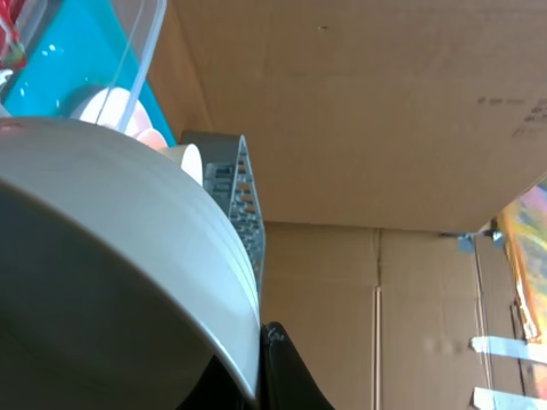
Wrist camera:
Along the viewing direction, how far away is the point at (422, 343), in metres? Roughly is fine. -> 1.14 metres
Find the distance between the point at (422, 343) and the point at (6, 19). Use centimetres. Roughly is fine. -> 123 centimetres
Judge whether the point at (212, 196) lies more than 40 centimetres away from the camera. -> yes
